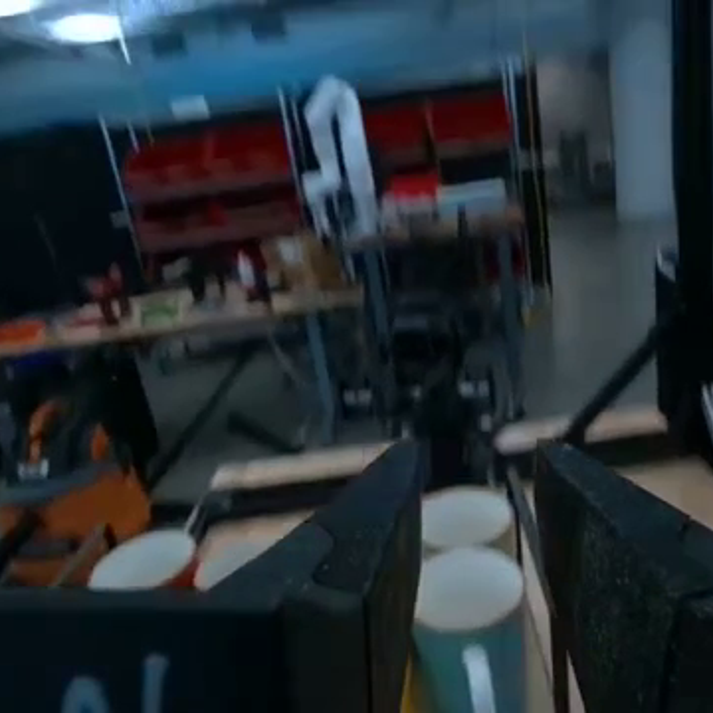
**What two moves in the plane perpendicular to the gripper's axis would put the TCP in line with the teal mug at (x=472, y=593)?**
Move the gripper 21mm to the right and 277mm down.

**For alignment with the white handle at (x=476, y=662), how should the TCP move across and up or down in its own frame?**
You'd move 21mm to the right and 294mm down.

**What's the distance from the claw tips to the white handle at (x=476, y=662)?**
About 388mm straight-line.

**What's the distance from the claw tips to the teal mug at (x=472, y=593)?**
About 413mm straight-line.

